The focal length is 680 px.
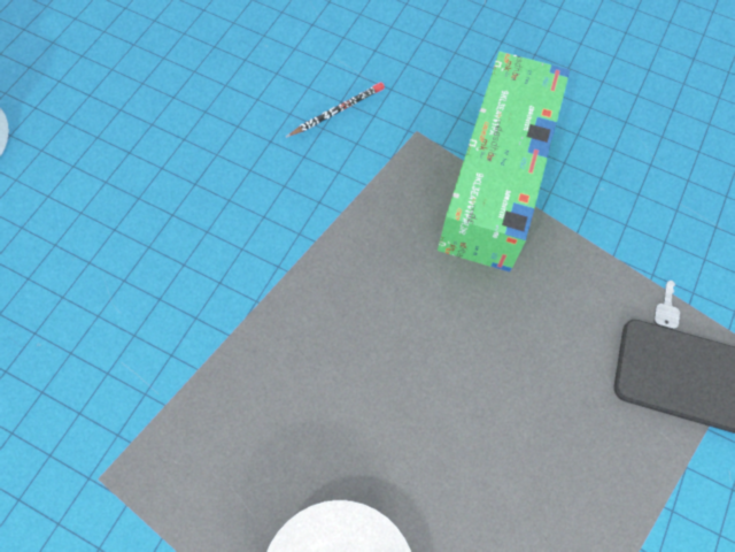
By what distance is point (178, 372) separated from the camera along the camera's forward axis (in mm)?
568

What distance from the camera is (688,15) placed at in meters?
0.745

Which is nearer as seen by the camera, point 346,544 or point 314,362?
point 346,544

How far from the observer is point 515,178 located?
22.69 inches

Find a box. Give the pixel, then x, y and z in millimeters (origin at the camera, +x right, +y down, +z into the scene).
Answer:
[504,162], at (118, -97, 583)

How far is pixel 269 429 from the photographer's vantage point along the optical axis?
0.549 m

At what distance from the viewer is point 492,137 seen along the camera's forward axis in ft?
1.947

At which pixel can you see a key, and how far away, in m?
(667, 309), 0.596 m

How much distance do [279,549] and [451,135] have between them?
1.344ft

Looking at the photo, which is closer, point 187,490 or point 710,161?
point 187,490

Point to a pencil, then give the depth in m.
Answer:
(338, 108), 0.674 m

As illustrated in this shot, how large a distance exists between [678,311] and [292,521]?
0.373 meters

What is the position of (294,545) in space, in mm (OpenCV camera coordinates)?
(-54, 198, 500)

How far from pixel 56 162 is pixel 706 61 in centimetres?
67.0

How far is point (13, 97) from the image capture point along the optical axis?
0.681 m

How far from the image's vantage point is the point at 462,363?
575 millimetres

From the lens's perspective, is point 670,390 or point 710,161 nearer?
point 670,390

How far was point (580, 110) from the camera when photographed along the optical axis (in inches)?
27.08

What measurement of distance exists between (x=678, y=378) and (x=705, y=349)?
0.127 feet

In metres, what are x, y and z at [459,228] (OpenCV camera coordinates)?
(0.078, -0.040, 0.570)
